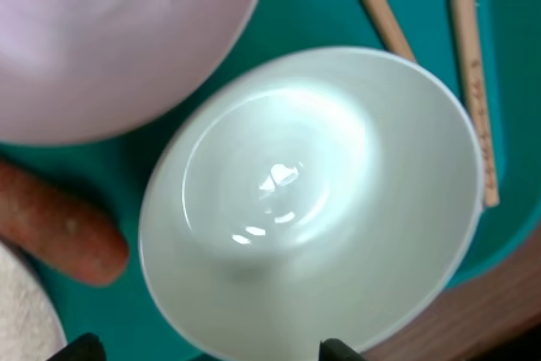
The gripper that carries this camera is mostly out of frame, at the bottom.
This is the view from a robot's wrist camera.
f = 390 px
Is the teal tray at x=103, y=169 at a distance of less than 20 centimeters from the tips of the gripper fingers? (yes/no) Yes
